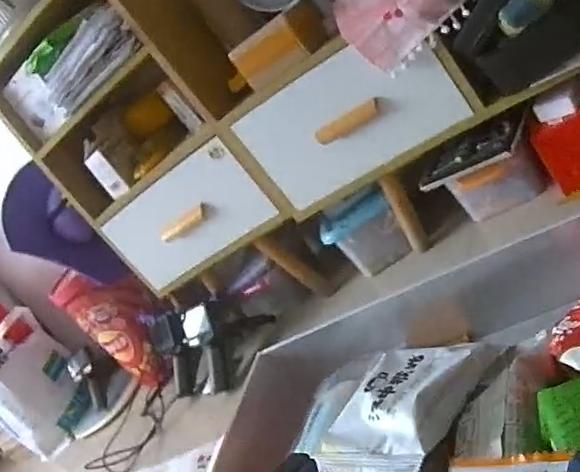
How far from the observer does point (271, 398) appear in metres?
0.35

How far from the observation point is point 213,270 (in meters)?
1.37

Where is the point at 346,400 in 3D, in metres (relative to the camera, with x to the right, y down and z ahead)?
(0.025, 0.076, 0.297)

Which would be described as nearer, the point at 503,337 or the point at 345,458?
the point at 345,458

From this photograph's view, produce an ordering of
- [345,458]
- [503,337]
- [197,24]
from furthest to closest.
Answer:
1. [197,24]
2. [503,337]
3. [345,458]

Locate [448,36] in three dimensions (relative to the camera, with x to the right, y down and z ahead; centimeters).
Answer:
(22.4, -30.1, 93.0)

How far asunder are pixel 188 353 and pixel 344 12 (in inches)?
30.76

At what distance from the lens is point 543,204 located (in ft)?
3.38

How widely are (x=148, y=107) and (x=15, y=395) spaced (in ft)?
2.98

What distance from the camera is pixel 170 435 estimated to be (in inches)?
52.38

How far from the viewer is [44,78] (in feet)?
3.88

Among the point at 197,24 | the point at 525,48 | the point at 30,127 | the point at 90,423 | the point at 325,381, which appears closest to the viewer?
the point at 325,381

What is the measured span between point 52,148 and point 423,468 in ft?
4.00

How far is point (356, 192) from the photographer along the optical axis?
1193 millimetres

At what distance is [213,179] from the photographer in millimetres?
1189

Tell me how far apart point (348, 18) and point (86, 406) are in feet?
4.29

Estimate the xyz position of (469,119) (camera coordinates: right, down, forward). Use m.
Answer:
(0.275, -0.187, 0.992)

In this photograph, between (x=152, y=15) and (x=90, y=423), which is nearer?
(x=152, y=15)

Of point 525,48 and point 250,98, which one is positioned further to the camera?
point 250,98

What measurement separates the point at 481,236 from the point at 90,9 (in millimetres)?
806

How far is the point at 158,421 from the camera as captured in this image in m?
1.41

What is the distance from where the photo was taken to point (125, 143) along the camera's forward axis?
52.26 inches

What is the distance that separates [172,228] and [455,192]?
539 millimetres
